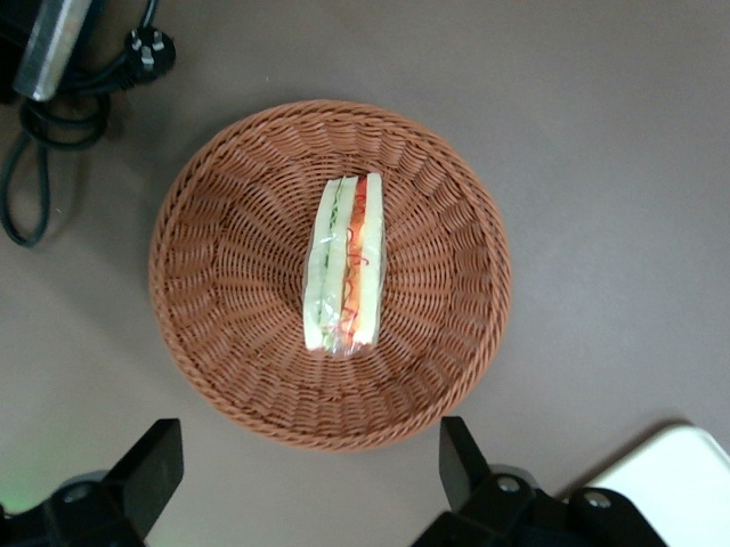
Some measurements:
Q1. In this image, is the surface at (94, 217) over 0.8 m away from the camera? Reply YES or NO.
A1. NO

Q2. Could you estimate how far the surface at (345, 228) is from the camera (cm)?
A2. 32.9 cm

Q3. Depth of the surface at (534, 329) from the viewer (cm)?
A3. 42.1 cm

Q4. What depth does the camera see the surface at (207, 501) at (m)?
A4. 0.474 m

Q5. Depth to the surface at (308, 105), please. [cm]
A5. 32.4 cm

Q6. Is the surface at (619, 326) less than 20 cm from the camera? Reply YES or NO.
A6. NO

